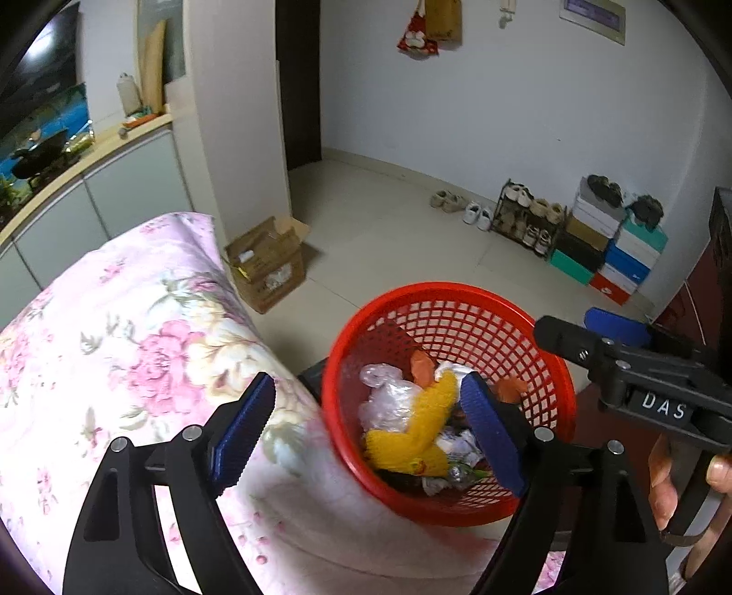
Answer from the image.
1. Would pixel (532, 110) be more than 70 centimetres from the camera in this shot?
Yes.
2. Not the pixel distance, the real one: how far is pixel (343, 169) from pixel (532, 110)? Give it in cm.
Approx. 145.7 centimetres.
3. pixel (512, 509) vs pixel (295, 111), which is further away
Pixel (295, 111).
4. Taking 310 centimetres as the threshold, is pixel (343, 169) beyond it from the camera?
No.
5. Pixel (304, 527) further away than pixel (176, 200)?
No.
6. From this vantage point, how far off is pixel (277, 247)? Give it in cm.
Approx. 98.1 centimetres.
